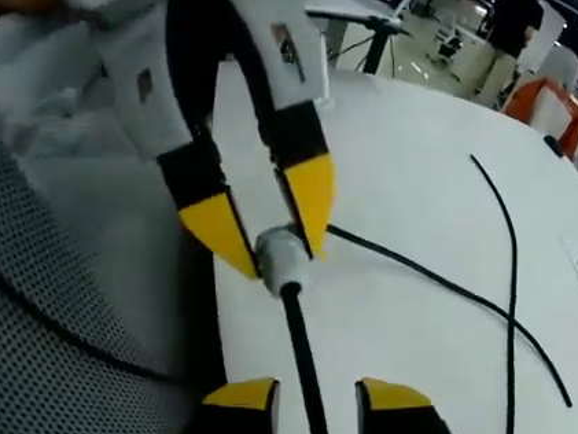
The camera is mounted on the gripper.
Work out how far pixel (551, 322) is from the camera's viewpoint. 23.9 centimeters.
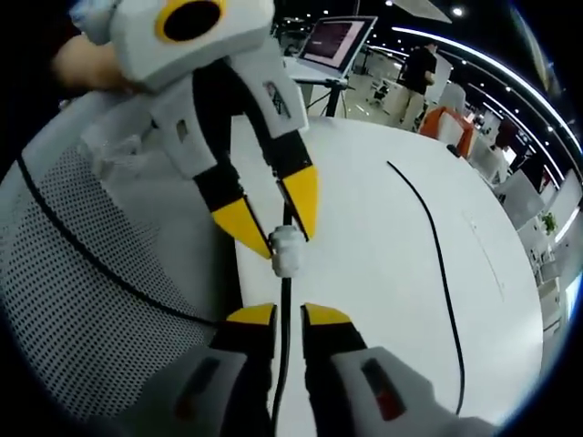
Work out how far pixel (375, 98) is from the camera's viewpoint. 333.6 centimeters.
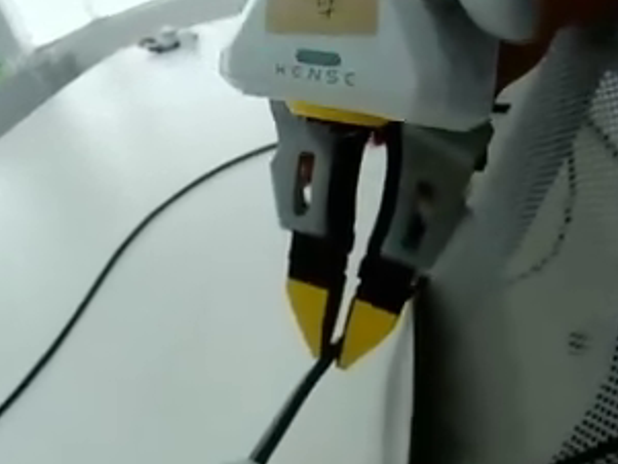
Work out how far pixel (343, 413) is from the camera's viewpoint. 24.6 centimeters.
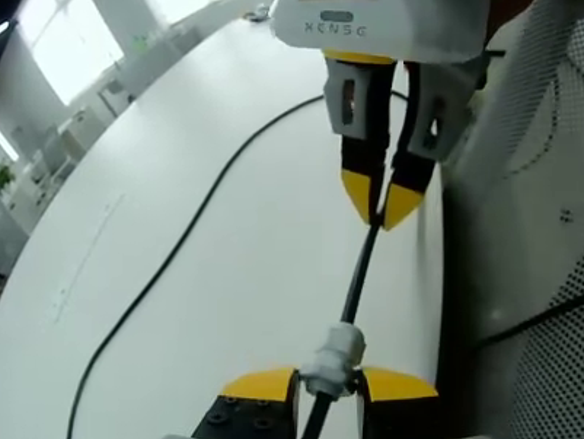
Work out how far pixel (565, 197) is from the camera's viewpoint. 12.0 centimeters.
